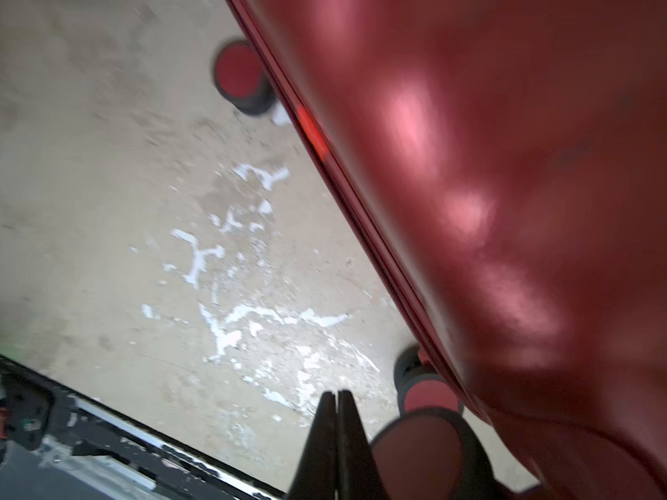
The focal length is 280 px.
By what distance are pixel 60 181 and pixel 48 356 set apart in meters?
0.217

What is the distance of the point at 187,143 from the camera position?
1.101 feet

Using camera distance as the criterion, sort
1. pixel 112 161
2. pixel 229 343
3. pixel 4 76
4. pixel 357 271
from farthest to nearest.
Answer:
pixel 4 76 > pixel 112 161 > pixel 229 343 > pixel 357 271

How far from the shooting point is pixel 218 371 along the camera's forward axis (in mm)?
328

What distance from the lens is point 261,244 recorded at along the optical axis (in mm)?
318

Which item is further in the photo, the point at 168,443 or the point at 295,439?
the point at 168,443

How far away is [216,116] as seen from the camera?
1.079 ft

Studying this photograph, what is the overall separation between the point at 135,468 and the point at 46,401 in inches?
5.68

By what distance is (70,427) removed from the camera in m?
0.363

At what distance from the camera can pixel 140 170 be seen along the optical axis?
347 millimetres

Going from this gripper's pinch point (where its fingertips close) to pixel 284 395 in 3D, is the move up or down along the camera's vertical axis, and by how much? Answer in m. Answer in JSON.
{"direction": "down", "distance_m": 0.101}

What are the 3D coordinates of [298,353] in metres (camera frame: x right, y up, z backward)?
(-0.039, -0.107, -0.310)

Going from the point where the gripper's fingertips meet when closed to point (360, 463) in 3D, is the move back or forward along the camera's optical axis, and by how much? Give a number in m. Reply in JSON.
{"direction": "back", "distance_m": 0.030}

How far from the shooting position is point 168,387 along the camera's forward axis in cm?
33.9

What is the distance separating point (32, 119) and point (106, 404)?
368 millimetres

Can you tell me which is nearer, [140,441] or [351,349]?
[351,349]

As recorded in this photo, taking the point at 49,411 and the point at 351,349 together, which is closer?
the point at 351,349

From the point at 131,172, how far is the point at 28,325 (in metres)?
0.245

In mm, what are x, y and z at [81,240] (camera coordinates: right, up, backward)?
(-326, 11, -362)

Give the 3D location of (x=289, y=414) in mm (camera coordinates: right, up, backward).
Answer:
(-48, -170, -312)

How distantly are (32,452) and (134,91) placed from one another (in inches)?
18.09

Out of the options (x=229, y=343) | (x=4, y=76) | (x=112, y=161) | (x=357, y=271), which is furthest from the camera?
(x=4, y=76)

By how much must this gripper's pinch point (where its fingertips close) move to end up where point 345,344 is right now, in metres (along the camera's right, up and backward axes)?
(0.013, -0.044, -0.206)

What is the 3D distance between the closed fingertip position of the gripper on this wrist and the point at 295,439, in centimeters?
26.3

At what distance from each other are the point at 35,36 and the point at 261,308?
1.529 feet

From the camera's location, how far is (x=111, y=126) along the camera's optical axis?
35.5 cm

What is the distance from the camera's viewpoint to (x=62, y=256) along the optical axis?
368 millimetres
